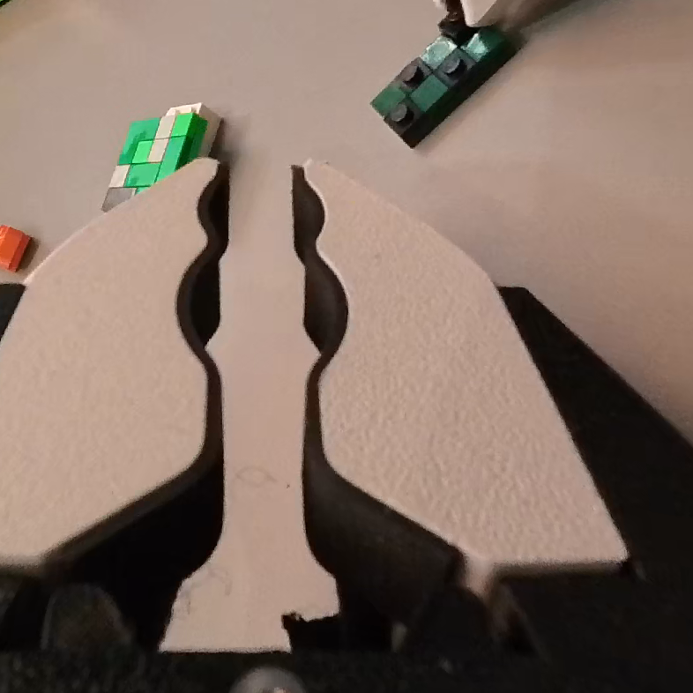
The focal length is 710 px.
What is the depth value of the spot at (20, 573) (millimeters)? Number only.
64
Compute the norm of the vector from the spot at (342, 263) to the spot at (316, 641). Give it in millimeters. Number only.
85
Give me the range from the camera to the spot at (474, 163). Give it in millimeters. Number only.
159
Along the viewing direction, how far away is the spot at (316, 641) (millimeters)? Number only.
151
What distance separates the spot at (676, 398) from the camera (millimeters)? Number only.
126
